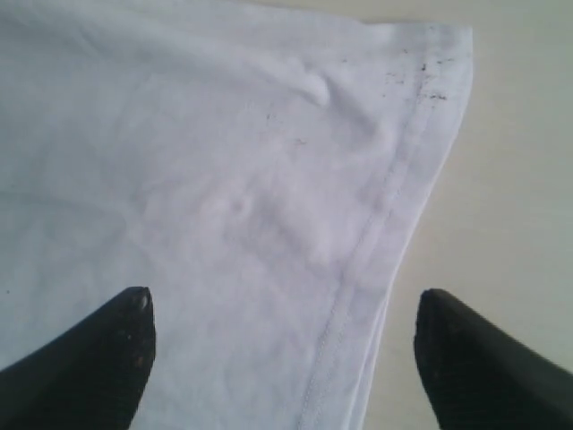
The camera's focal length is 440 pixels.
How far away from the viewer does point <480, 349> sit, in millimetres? 86 millimetres.
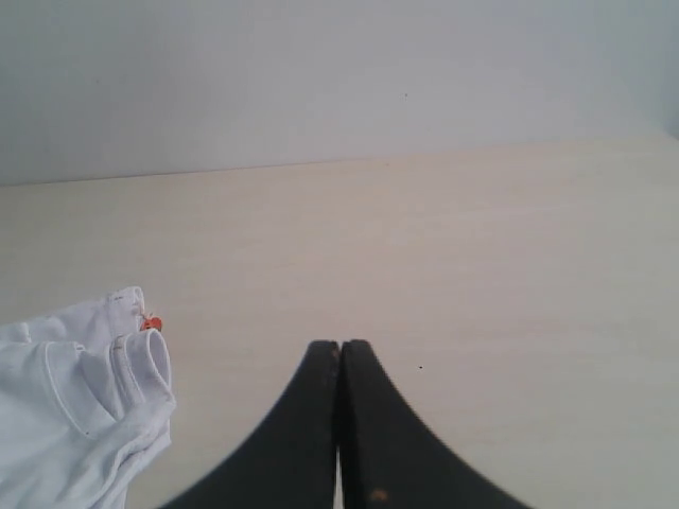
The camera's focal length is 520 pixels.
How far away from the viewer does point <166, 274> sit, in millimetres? 484 millimetres.
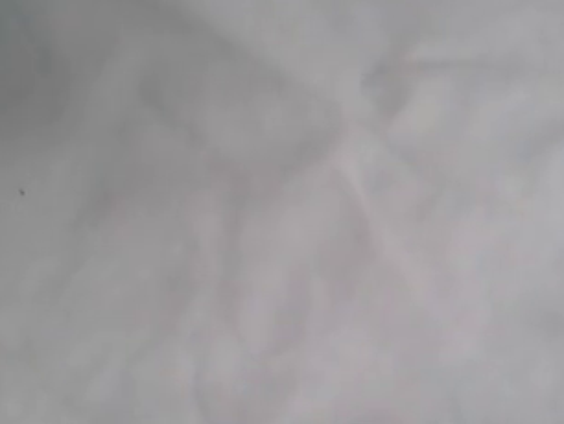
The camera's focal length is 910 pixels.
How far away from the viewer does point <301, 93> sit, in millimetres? 195 millimetres.
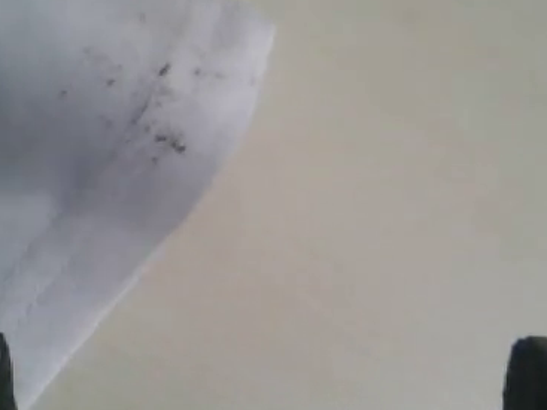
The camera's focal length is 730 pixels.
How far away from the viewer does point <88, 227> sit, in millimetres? 163 millimetres.
